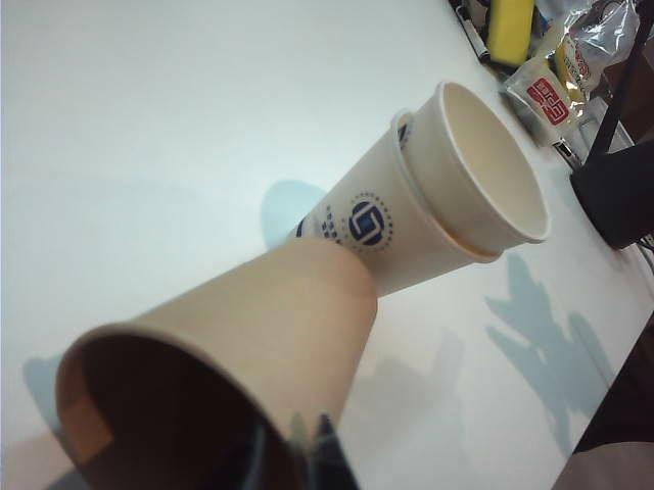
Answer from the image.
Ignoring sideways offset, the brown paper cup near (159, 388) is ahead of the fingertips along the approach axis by 4.7 cm.
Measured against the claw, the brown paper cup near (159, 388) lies left.
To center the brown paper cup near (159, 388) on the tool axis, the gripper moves 5.0 cm to the left and 3.7 cm down.
